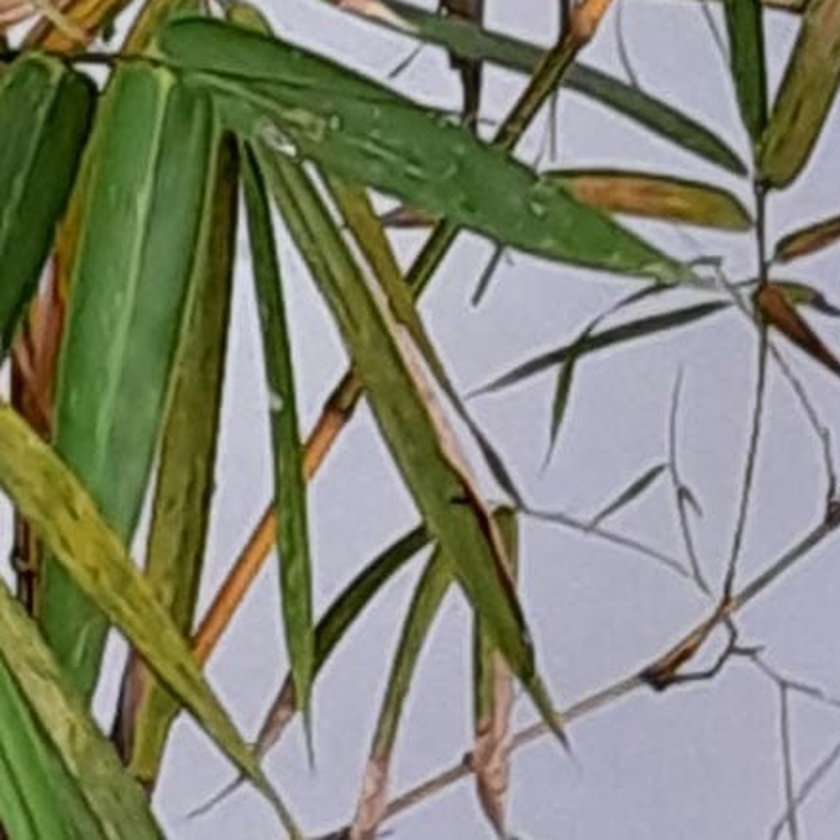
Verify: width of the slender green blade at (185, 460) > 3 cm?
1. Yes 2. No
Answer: 2. No
